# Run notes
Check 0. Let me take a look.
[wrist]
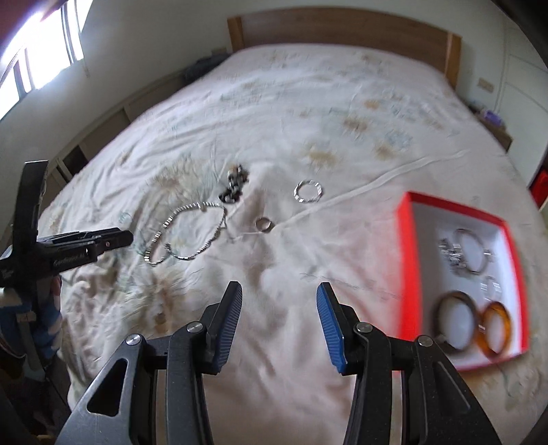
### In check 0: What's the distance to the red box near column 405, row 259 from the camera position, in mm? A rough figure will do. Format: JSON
{"value_mm": 196}

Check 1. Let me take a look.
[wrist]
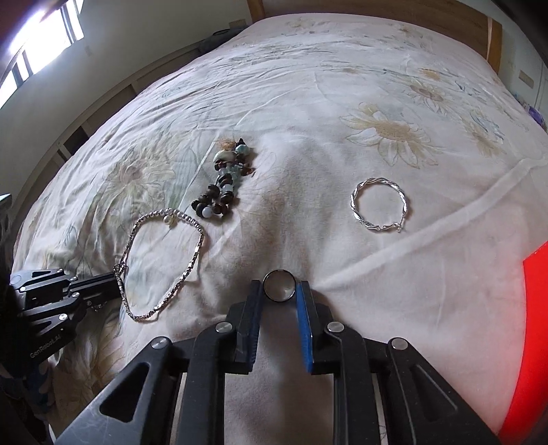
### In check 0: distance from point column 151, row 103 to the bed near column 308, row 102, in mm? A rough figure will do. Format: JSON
{"value_mm": 1528}

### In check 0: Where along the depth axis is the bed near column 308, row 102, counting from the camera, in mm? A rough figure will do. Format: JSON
{"value_mm": 486}

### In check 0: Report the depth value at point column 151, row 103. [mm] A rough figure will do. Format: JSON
{"value_mm": 1249}

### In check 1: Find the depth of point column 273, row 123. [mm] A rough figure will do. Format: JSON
{"value_mm": 181}

